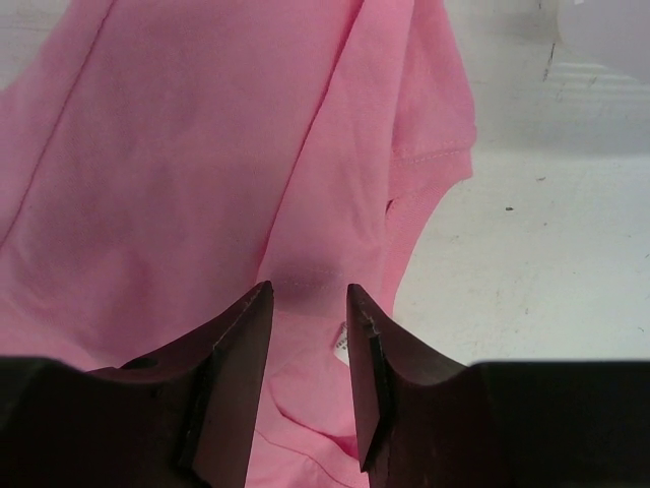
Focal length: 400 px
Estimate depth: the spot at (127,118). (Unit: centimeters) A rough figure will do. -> About 13 centimeters.
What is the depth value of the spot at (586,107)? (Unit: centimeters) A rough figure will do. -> About 19 centimeters.
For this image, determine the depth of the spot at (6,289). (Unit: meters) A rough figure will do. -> About 0.13 meters.
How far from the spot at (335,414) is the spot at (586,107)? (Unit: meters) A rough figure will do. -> About 0.20 meters.
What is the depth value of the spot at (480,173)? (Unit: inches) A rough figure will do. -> About 7 inches.
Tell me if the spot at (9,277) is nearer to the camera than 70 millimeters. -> No.
